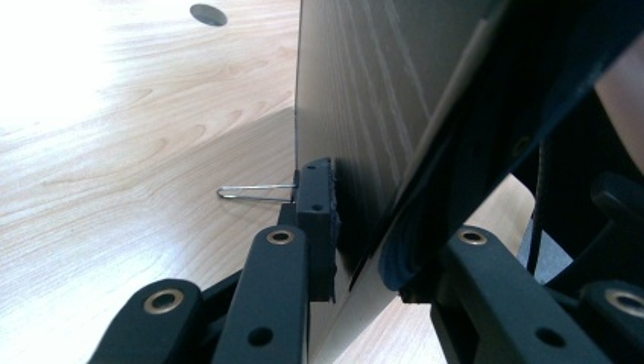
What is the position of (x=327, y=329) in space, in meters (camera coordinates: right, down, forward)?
(0.002, 0.055, 0.123)

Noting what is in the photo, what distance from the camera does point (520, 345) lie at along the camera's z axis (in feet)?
0.16

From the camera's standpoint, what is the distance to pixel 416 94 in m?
0.05

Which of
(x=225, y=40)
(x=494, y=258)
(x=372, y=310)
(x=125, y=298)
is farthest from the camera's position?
(x=225, y=40)

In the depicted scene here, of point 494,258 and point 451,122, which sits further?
point 494,258

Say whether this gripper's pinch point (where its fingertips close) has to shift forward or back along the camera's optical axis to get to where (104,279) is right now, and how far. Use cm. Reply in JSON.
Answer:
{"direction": "forward", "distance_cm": 11.3}

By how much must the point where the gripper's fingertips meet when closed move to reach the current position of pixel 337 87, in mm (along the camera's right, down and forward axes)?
(-4, -37, 9)

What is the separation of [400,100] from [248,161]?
0.29 metres

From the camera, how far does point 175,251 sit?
254 millimetres

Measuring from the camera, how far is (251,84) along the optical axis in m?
0.40

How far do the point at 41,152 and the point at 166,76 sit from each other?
5.61 inches

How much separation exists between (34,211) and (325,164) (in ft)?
0.77

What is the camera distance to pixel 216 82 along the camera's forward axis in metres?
0.38

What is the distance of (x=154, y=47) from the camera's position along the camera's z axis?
1.215 ft

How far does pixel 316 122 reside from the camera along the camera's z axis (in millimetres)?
197

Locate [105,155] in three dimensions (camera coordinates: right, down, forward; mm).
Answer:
(-182, -22, 275)

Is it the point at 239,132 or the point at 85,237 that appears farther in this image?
the point at 239,132

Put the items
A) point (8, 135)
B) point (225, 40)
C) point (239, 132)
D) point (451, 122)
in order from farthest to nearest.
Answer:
point (225, 40)
point (239, 132)
point (8, 135)
point (451, 122)

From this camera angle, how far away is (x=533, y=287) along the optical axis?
0.06 m

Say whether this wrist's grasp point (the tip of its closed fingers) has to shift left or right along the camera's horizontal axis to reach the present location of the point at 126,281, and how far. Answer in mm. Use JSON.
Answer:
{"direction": "left", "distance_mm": 147}

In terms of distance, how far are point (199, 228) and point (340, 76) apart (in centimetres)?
20.9

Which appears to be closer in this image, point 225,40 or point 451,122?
point 451,122

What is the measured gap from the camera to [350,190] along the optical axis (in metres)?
0.09

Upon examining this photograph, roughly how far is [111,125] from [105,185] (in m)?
0.07

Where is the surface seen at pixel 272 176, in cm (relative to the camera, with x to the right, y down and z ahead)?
(-5.0, -0.5, 33.5)

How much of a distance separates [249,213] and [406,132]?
10.33 inches

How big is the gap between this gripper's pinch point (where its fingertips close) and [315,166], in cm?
1.5
